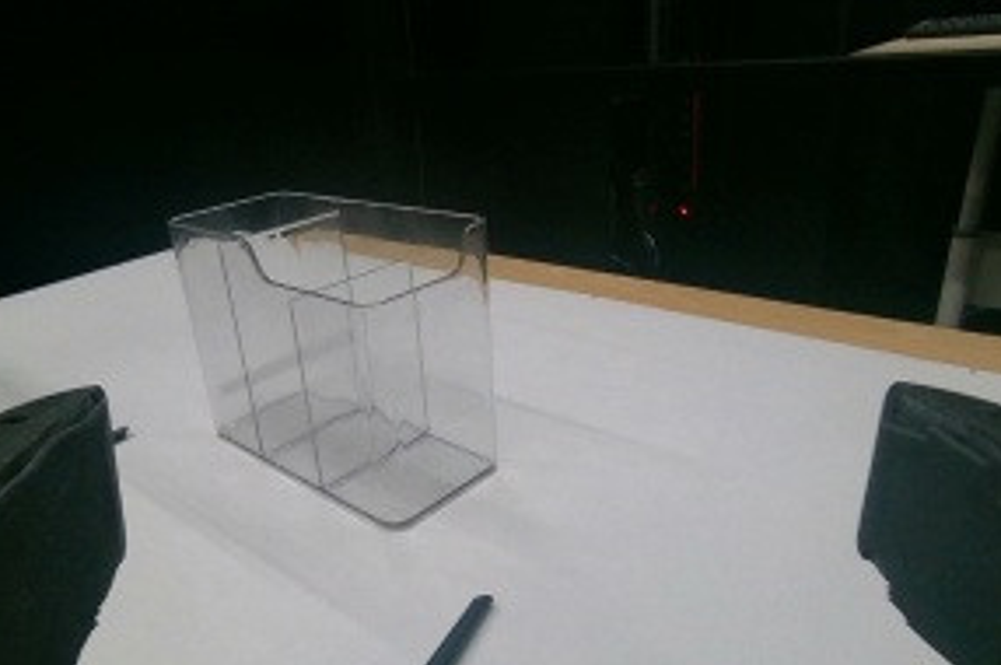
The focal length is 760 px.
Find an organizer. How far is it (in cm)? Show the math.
Pixel: (397, 264)
Edges: (327, 198), (343, 502)
Size in pixels = √((343 - 327)² + (502 - 198)²) = 304 px
Actual size ≈ 12.9 cm
Distance from the camera = focal length × actual size / size in pixels = 760 × 12.9 / 304 = 32.2 cm
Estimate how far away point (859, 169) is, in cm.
153.8
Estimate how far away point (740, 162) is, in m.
1.756
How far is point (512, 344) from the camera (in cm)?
41.8
